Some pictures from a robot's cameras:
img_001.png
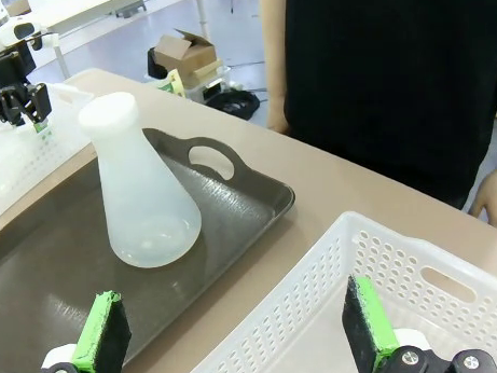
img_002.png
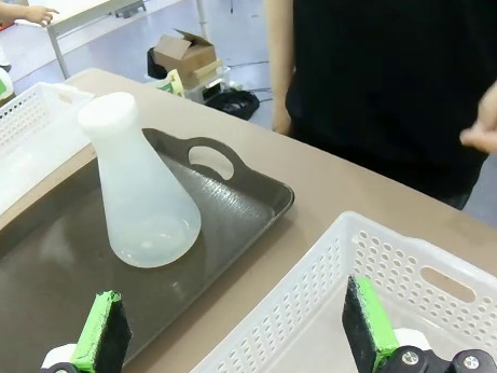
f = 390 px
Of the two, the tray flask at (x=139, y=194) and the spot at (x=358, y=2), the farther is the spot at (x=358, y=2).
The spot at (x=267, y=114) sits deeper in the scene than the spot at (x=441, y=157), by 177.7 centimeters.
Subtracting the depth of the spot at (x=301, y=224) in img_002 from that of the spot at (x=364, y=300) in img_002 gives -30.6 centimeters.
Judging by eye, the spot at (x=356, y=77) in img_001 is 48.6 centimeters from the camera.
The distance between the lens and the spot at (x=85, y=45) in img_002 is 385.6 centimeters.
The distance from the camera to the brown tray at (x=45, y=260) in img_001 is 42.6 centimeters.
